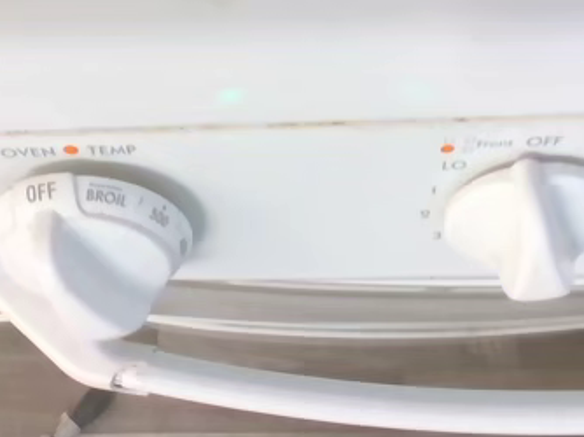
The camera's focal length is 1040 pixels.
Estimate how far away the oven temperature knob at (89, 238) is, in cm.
30.2
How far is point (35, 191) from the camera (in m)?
0.30
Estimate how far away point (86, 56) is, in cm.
26.3
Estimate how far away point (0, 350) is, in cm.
118.5
